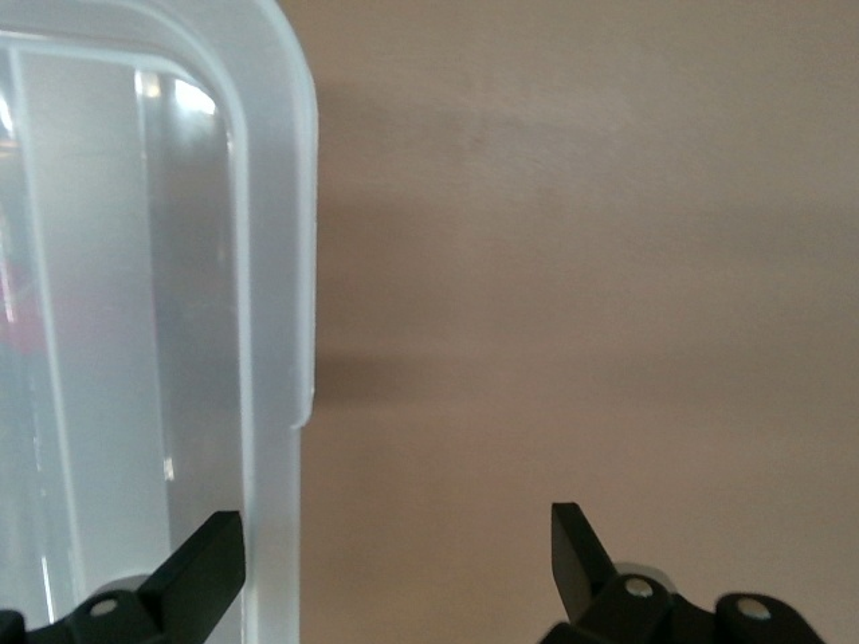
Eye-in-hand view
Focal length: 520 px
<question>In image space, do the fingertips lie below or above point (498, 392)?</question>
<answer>Below.</answer>
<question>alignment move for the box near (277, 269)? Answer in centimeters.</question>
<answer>Left 3.8 cm; up 7.7 cm.</answer>
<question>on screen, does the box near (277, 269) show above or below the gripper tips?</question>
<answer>Above.</answer>
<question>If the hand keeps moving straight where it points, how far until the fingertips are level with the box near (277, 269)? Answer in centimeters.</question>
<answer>Approximately 0.9 cm.</answer>
